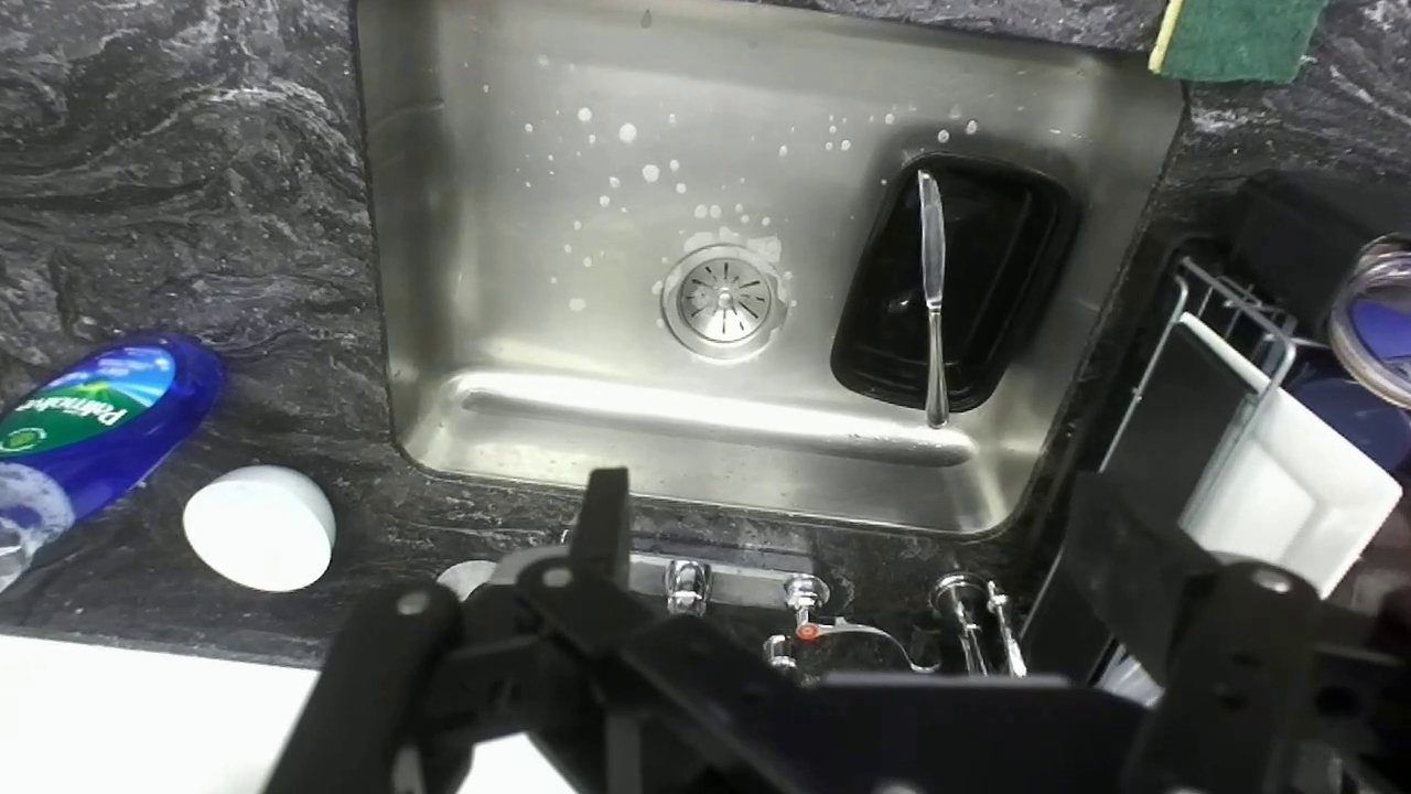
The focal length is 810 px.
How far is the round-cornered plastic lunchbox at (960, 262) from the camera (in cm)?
71.4
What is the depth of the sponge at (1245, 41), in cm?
45.5
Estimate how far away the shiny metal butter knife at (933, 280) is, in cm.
75.2
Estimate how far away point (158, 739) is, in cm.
73.9
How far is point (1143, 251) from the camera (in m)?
0.555
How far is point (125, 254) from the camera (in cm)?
61.5
